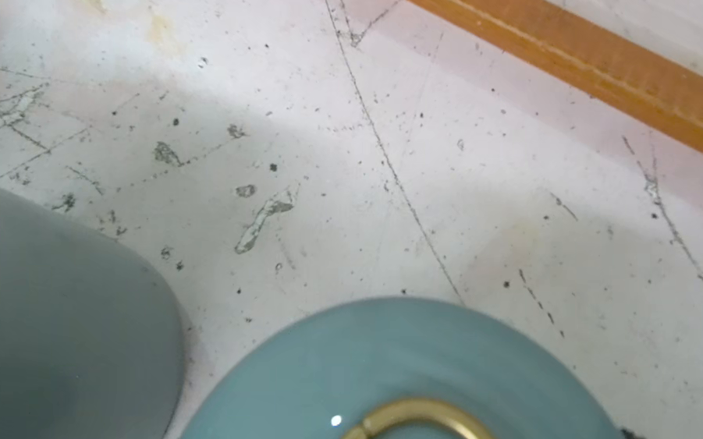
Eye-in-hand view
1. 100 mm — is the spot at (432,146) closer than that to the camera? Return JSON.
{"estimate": false}
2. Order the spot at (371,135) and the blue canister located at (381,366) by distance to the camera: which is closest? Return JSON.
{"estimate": "blue canister located at (381,366)"}
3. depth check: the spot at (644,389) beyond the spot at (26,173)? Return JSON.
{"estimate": false}
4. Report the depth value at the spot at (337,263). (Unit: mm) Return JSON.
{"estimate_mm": 166}
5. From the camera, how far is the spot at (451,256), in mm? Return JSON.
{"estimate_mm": 161}
